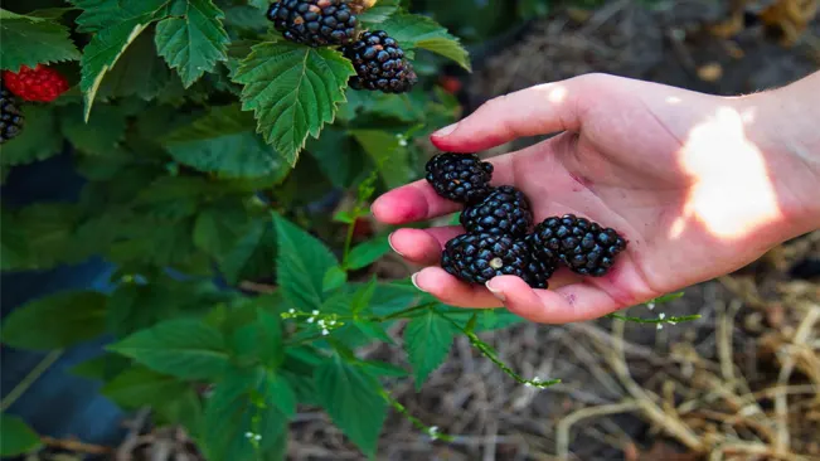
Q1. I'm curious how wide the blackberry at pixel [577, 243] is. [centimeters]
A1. About 1.7 centimeters.

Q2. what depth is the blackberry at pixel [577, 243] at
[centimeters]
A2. About 37.4 centimeters.

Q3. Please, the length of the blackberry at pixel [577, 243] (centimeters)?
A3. About 2.9 centimeters.

